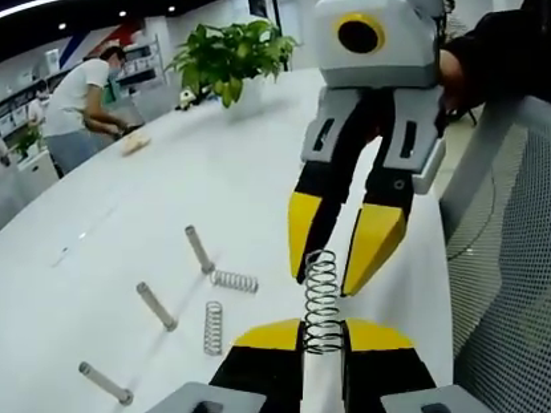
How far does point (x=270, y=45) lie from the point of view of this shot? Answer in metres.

About 0.732 metres.

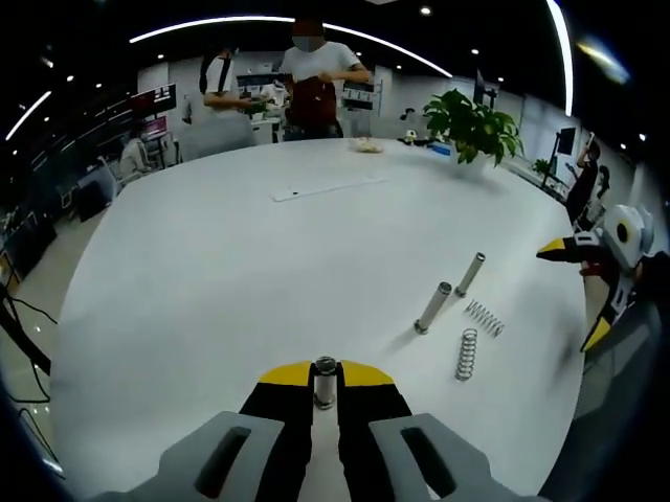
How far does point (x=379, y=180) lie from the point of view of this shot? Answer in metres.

About 0.519 metres.

